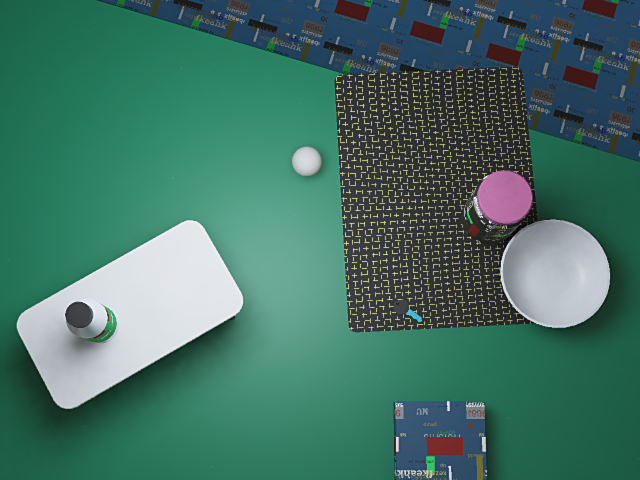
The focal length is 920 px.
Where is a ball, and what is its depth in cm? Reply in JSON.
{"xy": [306, 161], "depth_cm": 129.3}
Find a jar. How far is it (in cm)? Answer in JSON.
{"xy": [497, 207], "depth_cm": 119.1}
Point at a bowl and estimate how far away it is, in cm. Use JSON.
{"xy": [555, 273], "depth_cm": 130.1}
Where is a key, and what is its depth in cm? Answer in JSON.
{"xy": [405, 309], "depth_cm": 129.0}
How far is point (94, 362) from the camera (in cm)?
118.2
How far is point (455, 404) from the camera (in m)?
1.239
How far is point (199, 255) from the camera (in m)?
1.210
